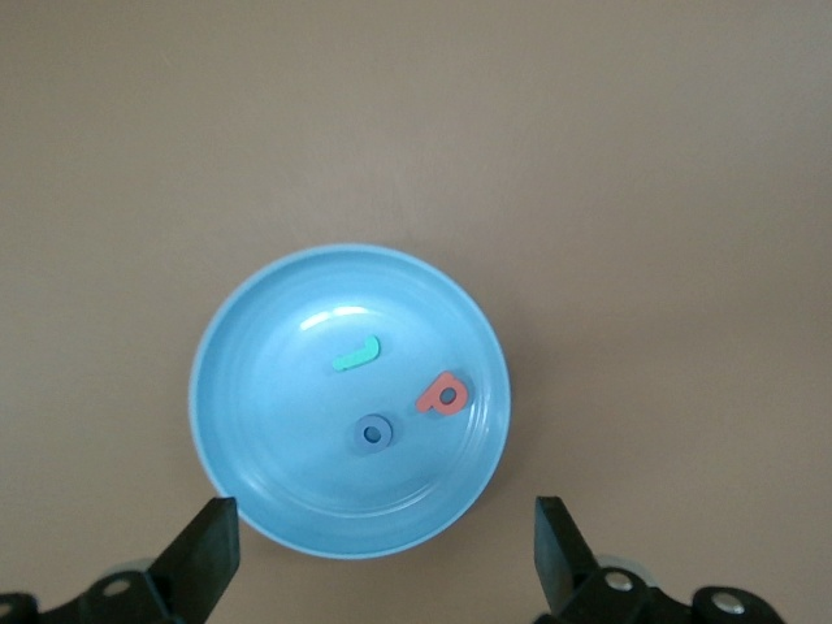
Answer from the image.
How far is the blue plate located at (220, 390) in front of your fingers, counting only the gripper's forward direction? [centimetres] around 15.2 centimetres
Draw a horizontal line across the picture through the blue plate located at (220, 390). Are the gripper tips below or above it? below
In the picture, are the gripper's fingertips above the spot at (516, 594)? yes
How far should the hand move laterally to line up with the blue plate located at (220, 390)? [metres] left by 0.115 metres
